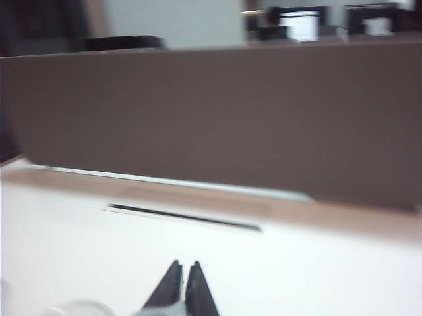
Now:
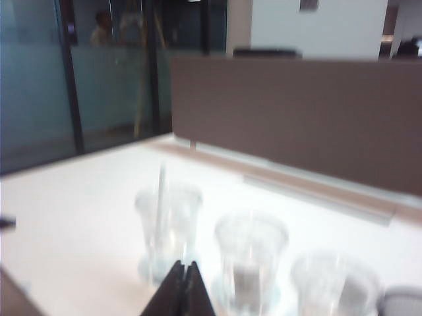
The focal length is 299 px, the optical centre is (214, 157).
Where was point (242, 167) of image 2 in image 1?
[110, 188]
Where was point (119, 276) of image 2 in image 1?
out of view
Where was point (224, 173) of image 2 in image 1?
[87, 202]
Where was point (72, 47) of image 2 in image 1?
out of view
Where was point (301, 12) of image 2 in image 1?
out of view
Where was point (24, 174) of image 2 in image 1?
out of view
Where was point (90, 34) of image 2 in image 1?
out of view
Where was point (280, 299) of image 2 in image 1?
out of view
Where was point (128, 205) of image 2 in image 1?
out of view
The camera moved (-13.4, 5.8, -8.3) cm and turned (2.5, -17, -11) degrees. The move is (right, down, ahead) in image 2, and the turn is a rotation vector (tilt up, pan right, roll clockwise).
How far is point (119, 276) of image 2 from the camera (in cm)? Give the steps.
Match in image 1: out of view, so can't triangulate
Depth by eye ≈ 47.9 cm
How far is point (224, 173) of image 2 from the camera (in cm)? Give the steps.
Match in image 1: (87, 202)
Lens distortion: small
Without the rotation = (87, 202) rotated by (-2.5, 17, 11) degrees = (175, 196)
Shift in x = 175 − 224 = -49 px
Pixels from centre = 175 − 214 = -39 px
Depth = (focal length × move right − pixels from centre × move ahead) / shift = (299 × (-13.4) − (-39) × (-8.3)) / (-49) = (-4006.6 − 323.7) / (-49) = -4330.3 / (-49) = 88.4 cm
